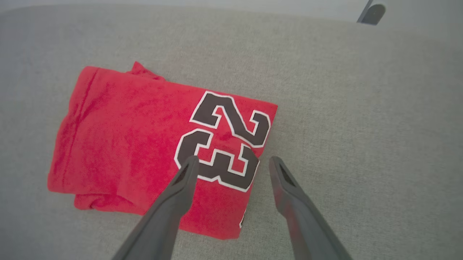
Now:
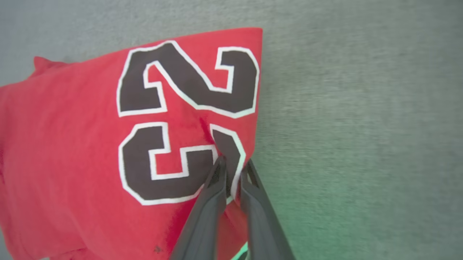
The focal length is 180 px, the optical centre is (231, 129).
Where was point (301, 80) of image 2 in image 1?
[332, 132]
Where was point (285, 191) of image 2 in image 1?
[314, 193]
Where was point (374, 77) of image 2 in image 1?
[370, 141]
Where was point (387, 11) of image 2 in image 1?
[381, 109]
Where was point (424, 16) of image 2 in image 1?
[399, 117]
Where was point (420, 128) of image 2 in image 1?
[391, 175]
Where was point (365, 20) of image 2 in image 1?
[369, 111]
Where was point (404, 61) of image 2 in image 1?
[386, 137]
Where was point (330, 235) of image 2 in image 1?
[337, 226]
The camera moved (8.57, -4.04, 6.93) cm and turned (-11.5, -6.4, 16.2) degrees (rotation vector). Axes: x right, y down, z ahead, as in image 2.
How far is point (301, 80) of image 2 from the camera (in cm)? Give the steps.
In image 1: (332, 132)
Lens distortion: small
Without the rotation = (332, 132) rotated by (11.5, 6.4, -16.2) degrees = (355, 60)
Parallax in x = 355 − 301 = 54 px
Pixels from centre = 355 − 231 = 124 px
Depth = (focal length × move right − pixels from centre × move ahead) ÷ parallax = (180 × 8.57 − 124 × 6.93) ÷ 54 = (1542.6 − 859.32) ÷ 54 = 683.28 ÷ 54 = 12.7 cm
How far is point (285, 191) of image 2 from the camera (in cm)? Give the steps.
In image 1: (314, 193)
Lens distortion: small
Without the rotation = (314, 193) rotated by (11.5, 6.4, -16.2) degrees = (346, 129)
Parallax in y = 129 − 191 = -62 px
Pixels from centre = 129 − 129 = 0 px
Depth = (focal length × move down − pixels from centre × move ahead) ÷ parallax = (180 × (-4.04) − 0 × 6.93) ÷ (-62) = (-727.2 − 0) ÷ (-62) = -727.2 ÷ (-62) = 11.7 cm
